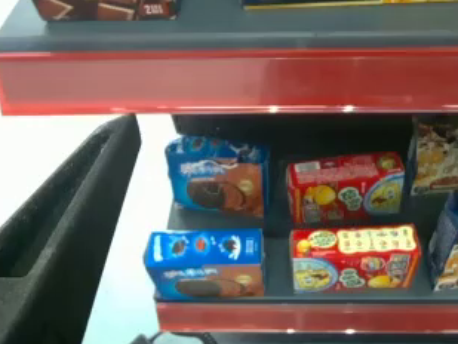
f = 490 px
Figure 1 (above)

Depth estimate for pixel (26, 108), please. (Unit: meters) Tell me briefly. The camera is 0.309 meters from pixel (26, 108).
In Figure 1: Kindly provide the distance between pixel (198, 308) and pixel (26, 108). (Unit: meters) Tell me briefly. roughly 0.378 meters
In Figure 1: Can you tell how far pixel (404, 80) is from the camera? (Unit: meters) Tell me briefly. It's about 0.268 meters away.
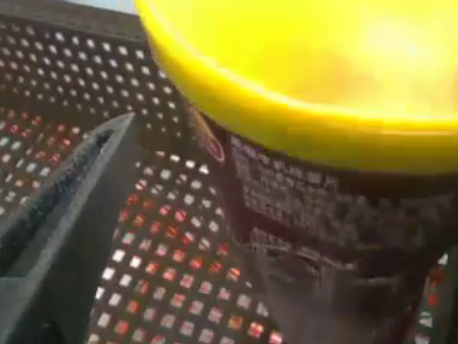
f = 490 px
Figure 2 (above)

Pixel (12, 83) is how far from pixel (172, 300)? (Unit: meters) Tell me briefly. They're about 0.182 meters apart.
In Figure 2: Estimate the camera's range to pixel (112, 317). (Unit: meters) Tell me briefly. 0.278 meters.
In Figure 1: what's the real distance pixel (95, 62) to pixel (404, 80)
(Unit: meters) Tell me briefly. Somewhere around 0.177 meters.
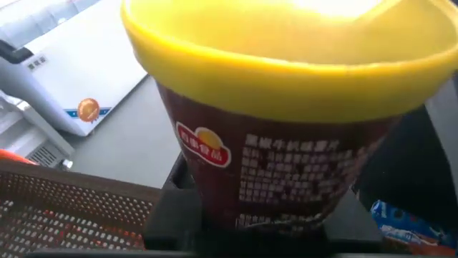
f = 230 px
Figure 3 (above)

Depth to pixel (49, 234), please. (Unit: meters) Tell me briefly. Pixel (49, 234) sits about 0.335 meters away.
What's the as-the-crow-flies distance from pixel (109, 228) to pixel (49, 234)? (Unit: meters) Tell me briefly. The distance is about 0.088 meters.
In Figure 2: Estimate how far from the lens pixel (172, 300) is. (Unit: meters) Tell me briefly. I'd say 0.276 meters.
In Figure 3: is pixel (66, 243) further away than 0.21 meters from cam Yes
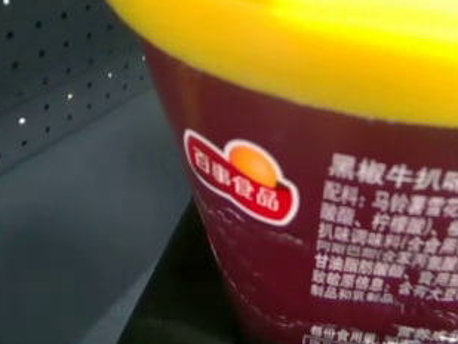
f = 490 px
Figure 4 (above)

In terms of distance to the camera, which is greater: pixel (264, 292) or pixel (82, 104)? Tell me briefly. It's pixel (82, 104).
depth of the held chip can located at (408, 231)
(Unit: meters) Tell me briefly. It's 0.045 meters away.
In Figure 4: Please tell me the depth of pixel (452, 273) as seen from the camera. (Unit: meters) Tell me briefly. It's about 0.048 meters away.
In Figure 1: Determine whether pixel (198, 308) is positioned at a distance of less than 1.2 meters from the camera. Yes
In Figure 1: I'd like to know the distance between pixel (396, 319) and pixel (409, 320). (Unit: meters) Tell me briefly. About 0.017 meters.
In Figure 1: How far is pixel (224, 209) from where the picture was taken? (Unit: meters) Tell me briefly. It's roughly 0.636 meters from the lens.
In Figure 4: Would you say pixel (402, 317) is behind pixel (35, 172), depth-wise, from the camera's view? No
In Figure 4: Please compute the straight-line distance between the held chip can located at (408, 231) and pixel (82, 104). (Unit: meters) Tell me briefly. The distance is about 0.435 meters.
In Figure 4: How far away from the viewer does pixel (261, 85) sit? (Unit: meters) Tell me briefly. That's 0.038 meters.
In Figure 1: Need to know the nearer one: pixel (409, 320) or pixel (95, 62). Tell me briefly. It looks like pixel (95, 62) is nearer.
